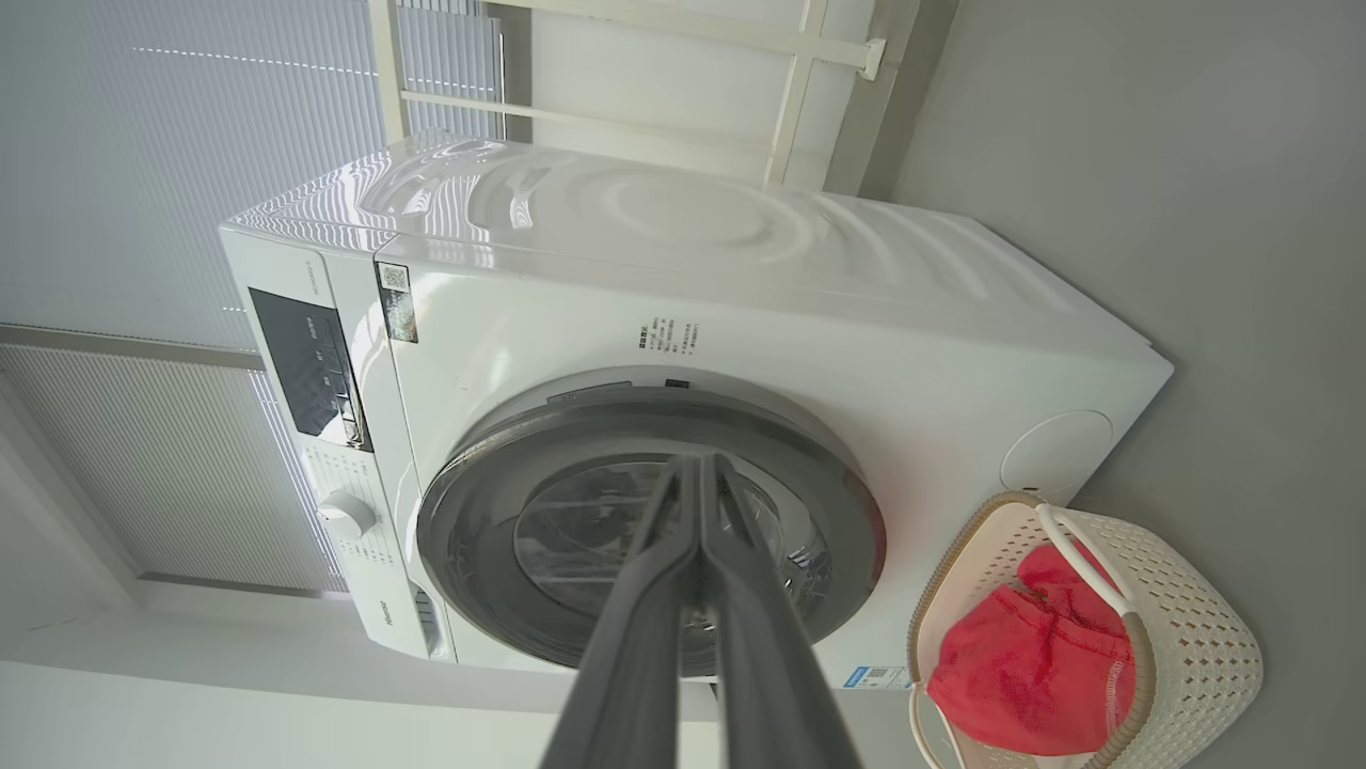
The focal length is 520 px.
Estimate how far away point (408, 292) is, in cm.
41.1
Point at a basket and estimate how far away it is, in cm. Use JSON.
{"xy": [1197, 655], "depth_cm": 35.5}
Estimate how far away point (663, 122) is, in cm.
120.3
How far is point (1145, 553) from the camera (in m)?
0.436
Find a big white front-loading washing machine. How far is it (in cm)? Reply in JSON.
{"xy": [548, 316], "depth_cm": 42.0}
